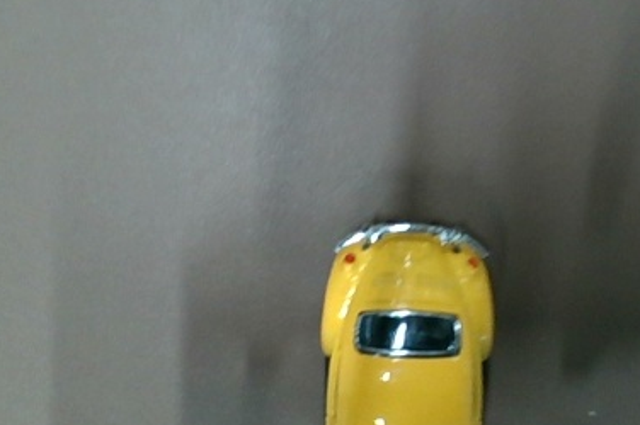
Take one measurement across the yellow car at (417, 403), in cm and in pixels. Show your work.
Real size ≈ 3.7 cm
Edge pixels: (327, 401), (481, 405)
Size in pixels = sqrt((481 - 327)^2 + (405 - 401)^2) = 154 px
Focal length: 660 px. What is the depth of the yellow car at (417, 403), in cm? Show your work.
Distance from the camera = focal length * real size / size in pixels = 660 * 3.7 / 154 = 15.9 cm
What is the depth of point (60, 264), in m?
0.18
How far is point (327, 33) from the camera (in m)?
0.17
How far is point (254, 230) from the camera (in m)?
0.18
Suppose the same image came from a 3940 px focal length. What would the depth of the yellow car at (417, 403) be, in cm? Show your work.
Distance from the camera = focal length * real size / size in pixels = 3940 * 3.7 / 154 = 94.7 cm
